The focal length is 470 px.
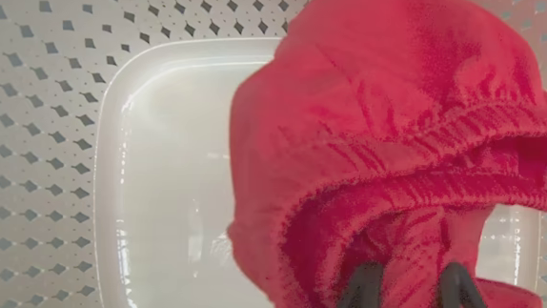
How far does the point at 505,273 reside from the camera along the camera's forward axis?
0.214 metres

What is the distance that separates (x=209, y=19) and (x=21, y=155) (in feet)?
0.329

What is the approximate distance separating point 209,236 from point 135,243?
3.5 cm

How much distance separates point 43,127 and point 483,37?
203 millimetres

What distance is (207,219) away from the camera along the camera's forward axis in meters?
0.250

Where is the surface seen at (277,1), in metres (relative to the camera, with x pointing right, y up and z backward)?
(0.003, 0.067, -0.218)

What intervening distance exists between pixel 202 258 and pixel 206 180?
0.039 meters

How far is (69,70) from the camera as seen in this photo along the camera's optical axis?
24.3cm

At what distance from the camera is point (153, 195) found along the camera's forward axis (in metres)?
0.254

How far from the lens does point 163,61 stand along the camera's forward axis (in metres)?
0.255

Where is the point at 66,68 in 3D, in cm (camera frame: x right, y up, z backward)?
(-9.0, 3.8, -24.2)

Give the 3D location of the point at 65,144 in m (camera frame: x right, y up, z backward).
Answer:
(-0.095, 0.003, -0.252)

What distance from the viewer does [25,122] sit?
0.236 m

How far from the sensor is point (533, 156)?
10.5 cm

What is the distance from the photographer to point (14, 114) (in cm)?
23.0

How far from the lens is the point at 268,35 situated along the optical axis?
24.2 centimetres
